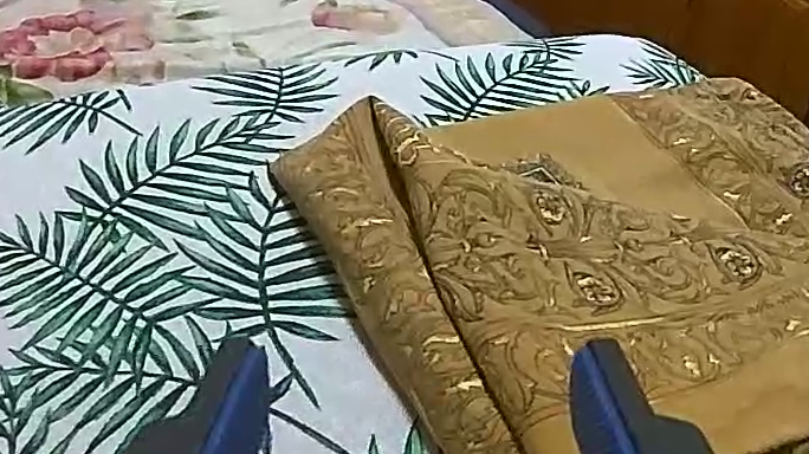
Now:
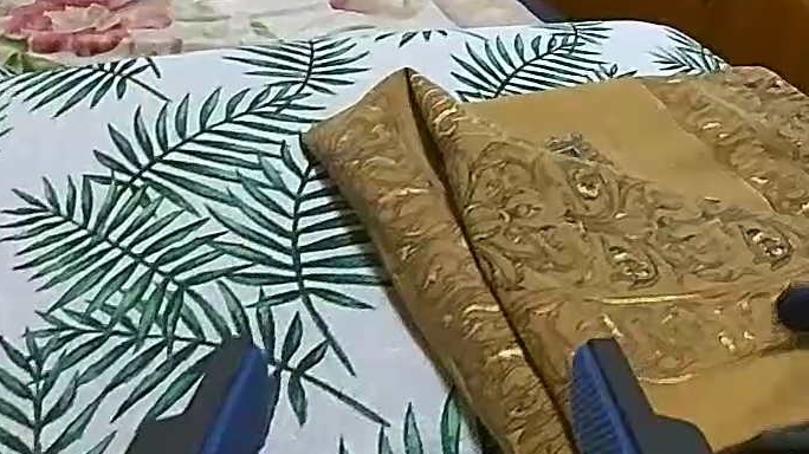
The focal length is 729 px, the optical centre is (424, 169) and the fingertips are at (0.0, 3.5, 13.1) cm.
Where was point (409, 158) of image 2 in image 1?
[372, 187]
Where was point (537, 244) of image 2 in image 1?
[497, 273]
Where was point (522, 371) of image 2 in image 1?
[480, 403]
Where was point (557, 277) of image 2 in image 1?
[517, 305]
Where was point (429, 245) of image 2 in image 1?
[391, 275]
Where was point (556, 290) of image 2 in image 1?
[516, 319]
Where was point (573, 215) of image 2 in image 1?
[536, 241]
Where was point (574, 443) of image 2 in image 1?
out of view
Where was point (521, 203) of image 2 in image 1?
[481, 232]
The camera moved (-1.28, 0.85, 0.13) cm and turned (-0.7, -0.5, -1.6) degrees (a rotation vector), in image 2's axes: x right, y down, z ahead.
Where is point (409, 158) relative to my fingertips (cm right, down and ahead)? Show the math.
In image 1: (372, 187)
Lens distortion: small
Corrected for the turn = (372, 187) rotated by (0.7, 0.5, 1.6) degrees = (378, 177)
Disparity in x = 378 − 409 = -31 px
Pixels from centre = 378 − 424 = -46 px
Depth = (focal length × move right − pixels from centre × move ahead) / disparity = (729 × (-1.28) − (-46) × 0.13) / (-31) = (-933.12 − (-5.98)) / (-31) = -927.14 / (-31) = 29.9 cm
Right of the camera = (x − centre x) × depth / focal length = (409 − 424) × 29.9 / 729 = -0.6 cm
Down from the camera = (y − centre y) × depth / focal length = (158 − 169) × 29.9 / 729 = -0.5 cm
Offset = (right, down, depth) − fingertips = (-0.6, -0.5, 29.9) − (0.0, 3.5, 13.1) = (-0.6, -4.0, 16.8) cm
Between the fingers? no
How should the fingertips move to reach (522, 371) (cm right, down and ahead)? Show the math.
In image 1: (480, 403)
Lens distortion: small
Corrected for the turn = (480, 403) rotated by (0.7, 0.5, 1.6) degrees = (480, 395)
Disparity in x = 480 − 522 = -42 px
Pixels from centre = 480 − 424 = 56 px
Depth = (focal length × move right − pixels from centre × move ahead) / disparity = (729 × (-1.28) − 56 × 0.13) / (-42) = (-933.12 − 7.28) / (-42) = -940.4 / (-42) = 22.4 cm
Right of the camera ≈ 3.1 cm
Down from the camera ≈ 6.4 cm
Offset = (right, down, depth) − fingertips = (3.1, 6.4, 22.4) − (0.0, 3.5, 13.1) = (3.1, 2.9, 9.3) cm
Between the fingers? no
